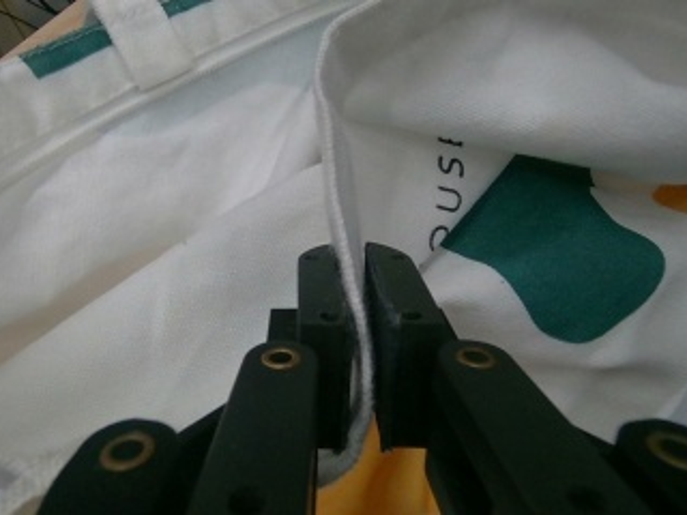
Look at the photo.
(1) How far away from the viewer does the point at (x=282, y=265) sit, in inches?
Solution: 6 inches
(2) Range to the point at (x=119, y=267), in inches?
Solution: 7 inches
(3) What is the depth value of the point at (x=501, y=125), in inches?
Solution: 7 inches
